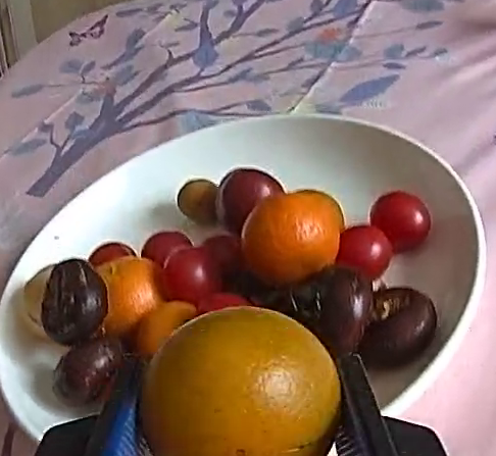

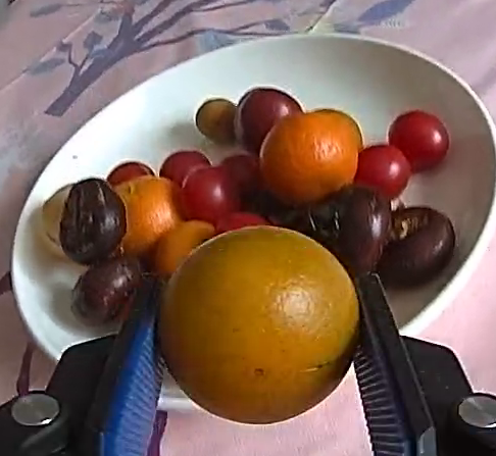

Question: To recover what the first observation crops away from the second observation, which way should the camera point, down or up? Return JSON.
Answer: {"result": "down"}

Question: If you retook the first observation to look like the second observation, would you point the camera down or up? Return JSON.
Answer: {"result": "down"}

